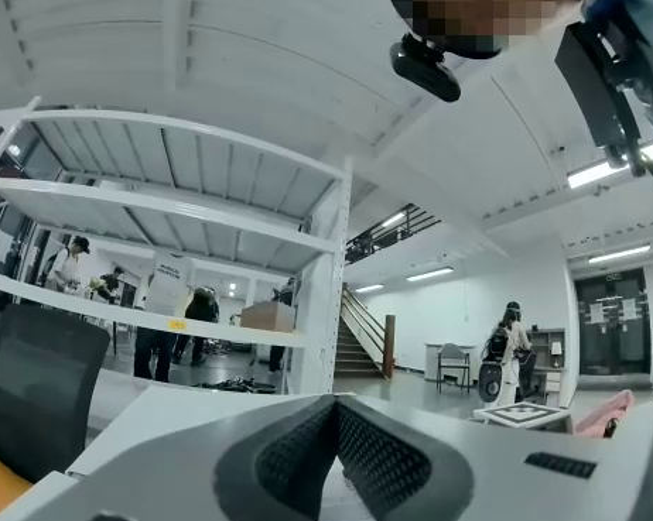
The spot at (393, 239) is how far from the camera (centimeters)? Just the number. 496.5
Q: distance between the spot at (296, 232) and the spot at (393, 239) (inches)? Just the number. 173.6
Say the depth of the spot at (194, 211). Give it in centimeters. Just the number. 76.5
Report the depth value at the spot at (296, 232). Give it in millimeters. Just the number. 923
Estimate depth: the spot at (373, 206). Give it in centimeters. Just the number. 439.8
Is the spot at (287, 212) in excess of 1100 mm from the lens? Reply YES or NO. YES
